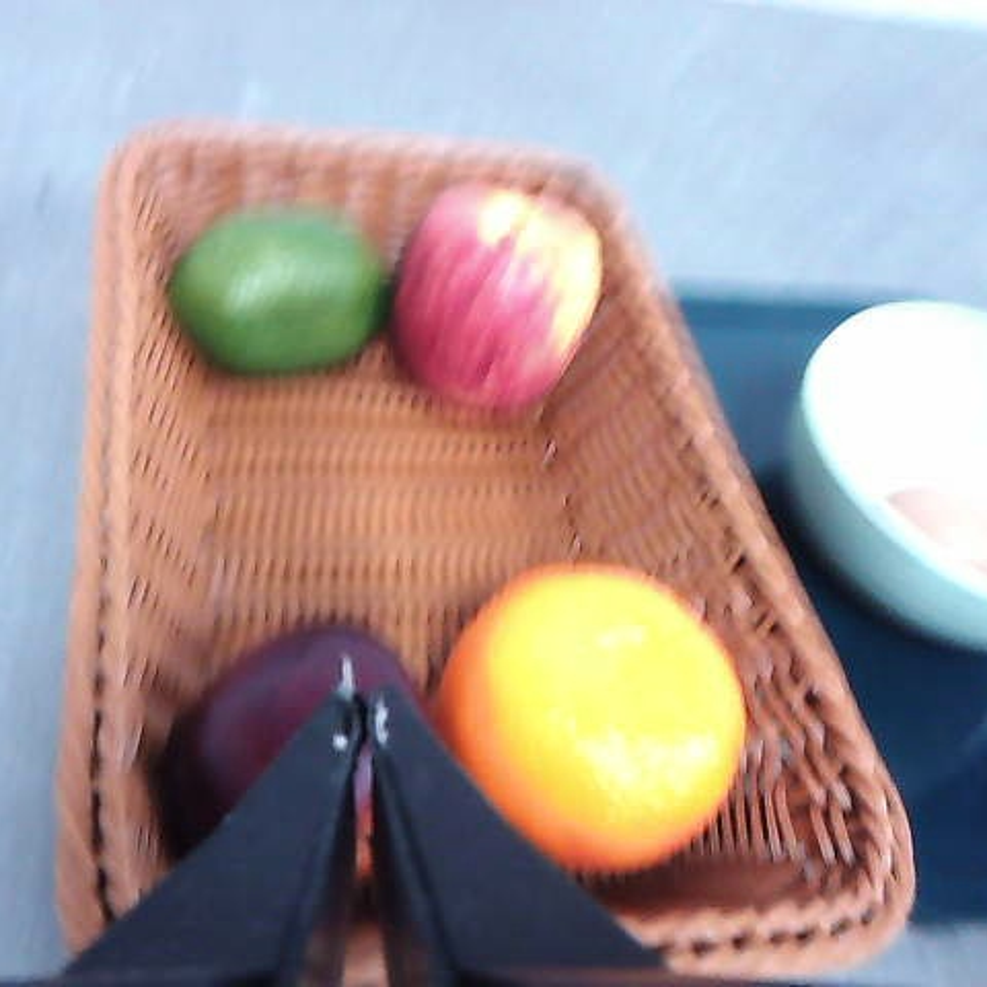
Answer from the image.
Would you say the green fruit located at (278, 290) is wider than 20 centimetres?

nope

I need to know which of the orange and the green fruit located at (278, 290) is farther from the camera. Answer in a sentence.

Of the orange and the green fruit located at (278, 290), the one sitting further away is the green fruit.

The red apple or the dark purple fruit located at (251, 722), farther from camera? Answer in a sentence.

For the red apple versus the dark purple fruit located at (251, 722), the deeper object is the red apple.

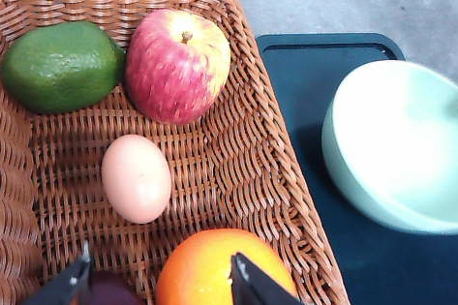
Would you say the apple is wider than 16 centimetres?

nope

